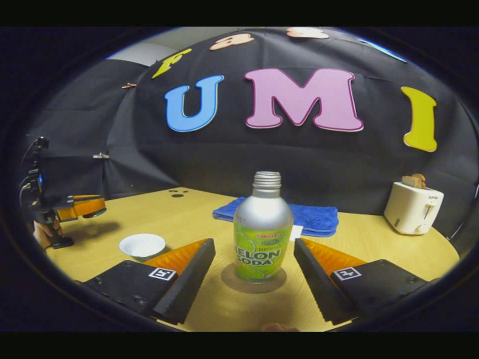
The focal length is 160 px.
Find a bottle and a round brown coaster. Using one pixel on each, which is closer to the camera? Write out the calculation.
Bottle: at (264, 217), depth ≈ 15.1 cm
Round brown coaster: at (246, 287), depth ≈ 18.2 cm
Depths: 15.1 < 18.2
Closer to the camera: bottle
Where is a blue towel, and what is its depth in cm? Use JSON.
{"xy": [317, 218], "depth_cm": 38.9}
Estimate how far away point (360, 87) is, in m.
0.327
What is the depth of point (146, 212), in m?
0.438
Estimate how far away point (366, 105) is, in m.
0.344
